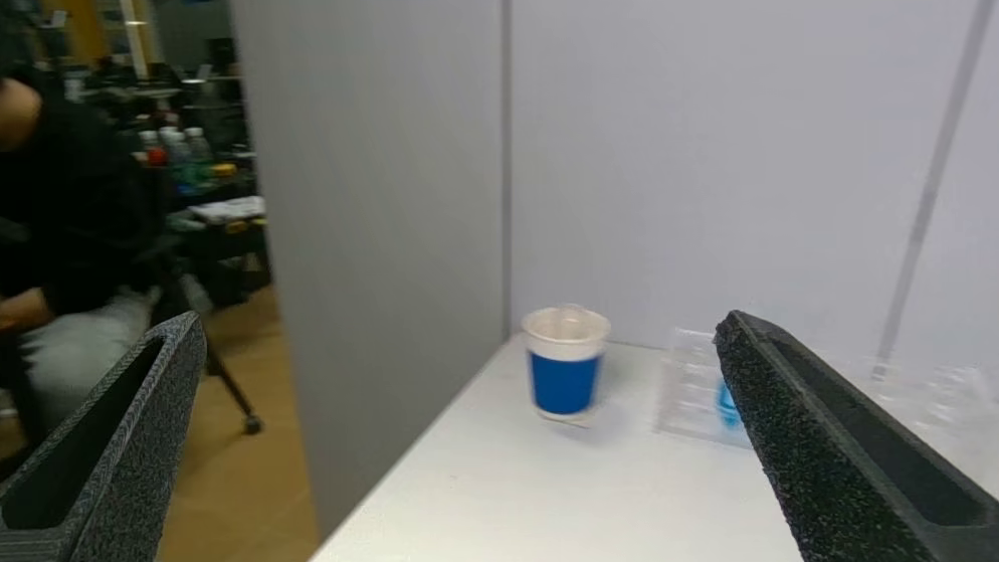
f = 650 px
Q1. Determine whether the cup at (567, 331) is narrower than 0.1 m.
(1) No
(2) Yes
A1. (2) Yes

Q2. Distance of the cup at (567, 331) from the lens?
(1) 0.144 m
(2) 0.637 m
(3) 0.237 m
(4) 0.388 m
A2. (2) 0.637 m

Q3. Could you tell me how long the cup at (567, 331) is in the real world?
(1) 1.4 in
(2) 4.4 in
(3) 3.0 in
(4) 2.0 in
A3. (2) 4.4 in

